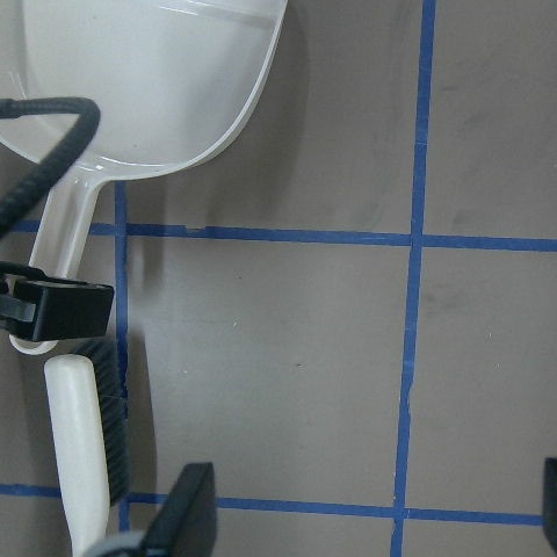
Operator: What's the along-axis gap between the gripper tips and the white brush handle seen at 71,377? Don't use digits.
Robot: Twenty-four centimetres
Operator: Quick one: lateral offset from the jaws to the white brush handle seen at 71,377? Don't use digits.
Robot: Left twenty-two centimetres
